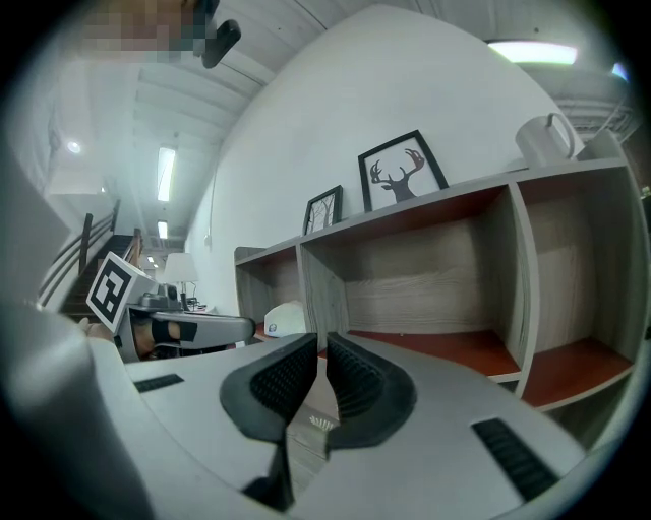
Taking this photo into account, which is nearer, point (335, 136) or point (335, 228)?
point (335, 228)

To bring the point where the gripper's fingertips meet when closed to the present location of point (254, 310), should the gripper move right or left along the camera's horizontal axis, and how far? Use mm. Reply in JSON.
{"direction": "left", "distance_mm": 226}

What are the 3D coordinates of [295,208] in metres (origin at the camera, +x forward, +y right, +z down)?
(0.478, -0.092, -0.162)

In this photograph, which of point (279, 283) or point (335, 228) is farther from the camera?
point (279, 283)

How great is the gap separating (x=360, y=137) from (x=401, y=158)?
15.5 cm

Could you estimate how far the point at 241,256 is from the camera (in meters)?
0.480

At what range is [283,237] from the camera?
0.506m

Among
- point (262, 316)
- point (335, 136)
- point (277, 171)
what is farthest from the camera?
point (277, 171)

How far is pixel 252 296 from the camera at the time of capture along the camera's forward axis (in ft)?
1.590

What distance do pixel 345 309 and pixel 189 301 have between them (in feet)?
4.925

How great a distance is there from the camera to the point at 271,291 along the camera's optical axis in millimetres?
537

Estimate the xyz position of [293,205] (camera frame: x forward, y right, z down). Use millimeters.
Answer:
(484, -100, -175)

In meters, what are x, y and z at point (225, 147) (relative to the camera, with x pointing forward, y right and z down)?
(1.270, -1.058, -1.194)

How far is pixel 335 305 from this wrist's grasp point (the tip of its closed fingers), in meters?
0.222

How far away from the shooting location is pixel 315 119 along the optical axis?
44.5 centimetres

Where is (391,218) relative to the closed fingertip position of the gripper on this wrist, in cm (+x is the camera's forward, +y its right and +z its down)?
(8.4, 9.6, -10.6)

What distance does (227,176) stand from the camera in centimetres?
103.1

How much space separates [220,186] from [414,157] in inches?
58.85

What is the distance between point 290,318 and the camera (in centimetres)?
34.4

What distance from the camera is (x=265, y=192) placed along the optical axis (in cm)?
60.8

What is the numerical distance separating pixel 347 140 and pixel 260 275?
0.510m

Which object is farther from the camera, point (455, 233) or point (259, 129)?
point (259, 129)

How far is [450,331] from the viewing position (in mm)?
222

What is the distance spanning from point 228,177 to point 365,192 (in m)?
1.212

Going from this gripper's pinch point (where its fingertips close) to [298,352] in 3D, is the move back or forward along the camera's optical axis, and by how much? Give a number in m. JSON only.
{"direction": "back", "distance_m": 0.023}

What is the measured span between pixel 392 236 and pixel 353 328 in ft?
0.751

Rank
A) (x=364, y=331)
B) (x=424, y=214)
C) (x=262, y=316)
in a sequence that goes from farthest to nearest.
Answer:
(x=262, y=316) → (x=364, y=331) → (x=424, y=214)
